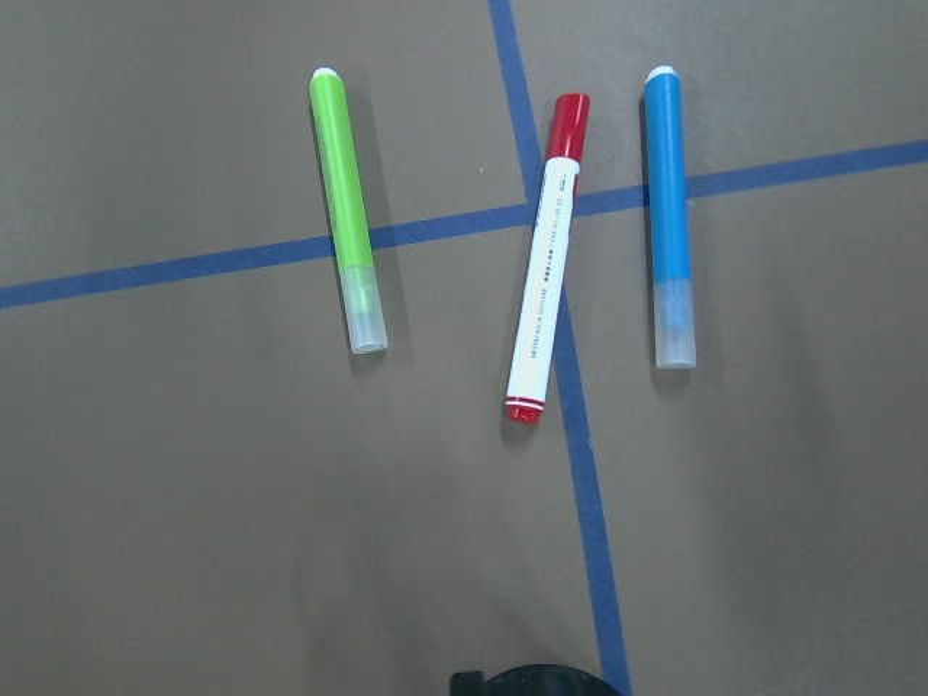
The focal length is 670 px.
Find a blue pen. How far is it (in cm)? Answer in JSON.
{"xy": [674, 329], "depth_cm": 27.0}
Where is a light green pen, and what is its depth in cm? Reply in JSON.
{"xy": [326, 87], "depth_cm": 30.2}
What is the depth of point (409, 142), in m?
0.309
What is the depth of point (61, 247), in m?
0.311
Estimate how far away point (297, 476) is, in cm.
27.9
